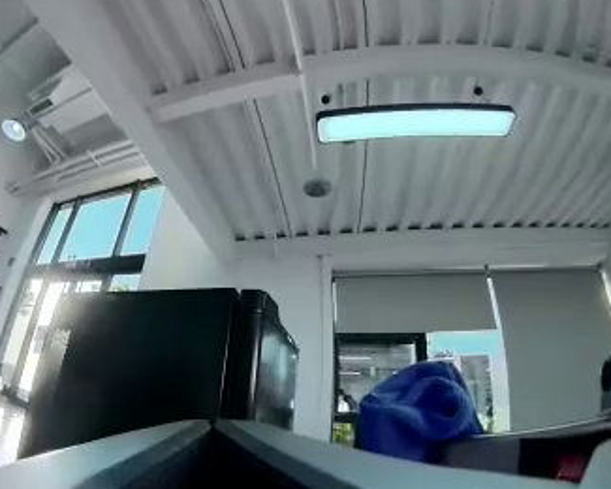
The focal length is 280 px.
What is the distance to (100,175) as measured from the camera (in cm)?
470.2

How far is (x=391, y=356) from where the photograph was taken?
120.14 inches

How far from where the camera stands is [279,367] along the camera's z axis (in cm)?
38.1

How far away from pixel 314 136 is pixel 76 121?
5.120 meters

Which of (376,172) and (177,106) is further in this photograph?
(376,172)

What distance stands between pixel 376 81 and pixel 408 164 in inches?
33.46

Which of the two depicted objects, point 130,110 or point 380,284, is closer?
point 130,110

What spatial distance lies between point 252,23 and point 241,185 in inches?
56.20

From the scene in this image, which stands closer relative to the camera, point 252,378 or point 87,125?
point 252,378

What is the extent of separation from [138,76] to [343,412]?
11.021 feet

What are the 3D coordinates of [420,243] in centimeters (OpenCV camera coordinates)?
(130.3, -2.6, 334.9)

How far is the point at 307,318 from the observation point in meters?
3.033

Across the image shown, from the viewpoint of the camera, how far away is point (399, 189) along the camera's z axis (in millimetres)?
2784

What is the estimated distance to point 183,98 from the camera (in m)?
1.625

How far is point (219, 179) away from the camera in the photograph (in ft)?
8.407

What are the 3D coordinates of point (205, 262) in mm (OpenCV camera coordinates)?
(-1225, 209, 3404)

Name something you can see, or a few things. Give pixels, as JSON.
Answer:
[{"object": "cloth", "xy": [423, 410]}]

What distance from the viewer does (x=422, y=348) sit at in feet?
9.977
